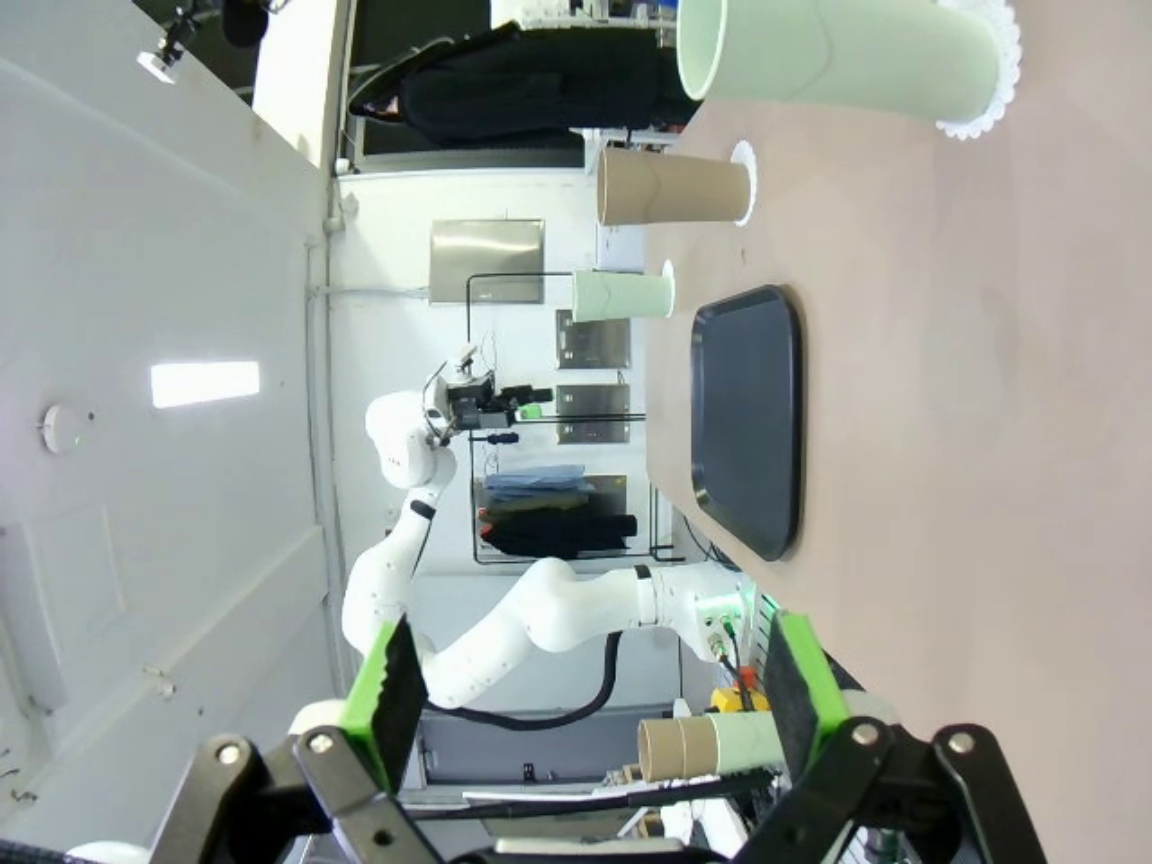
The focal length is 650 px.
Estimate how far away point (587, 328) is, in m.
4.420
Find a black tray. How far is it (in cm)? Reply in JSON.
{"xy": [747, 418], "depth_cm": 68.4}
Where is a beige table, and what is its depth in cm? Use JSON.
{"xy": [971, 414], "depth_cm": 32.0}
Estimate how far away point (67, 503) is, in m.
1.564
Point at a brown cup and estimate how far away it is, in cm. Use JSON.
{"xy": [670, 188], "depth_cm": 63.0}
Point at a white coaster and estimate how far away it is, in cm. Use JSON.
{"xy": [998, 72], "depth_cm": 25.0}
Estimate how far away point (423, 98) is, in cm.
217.0
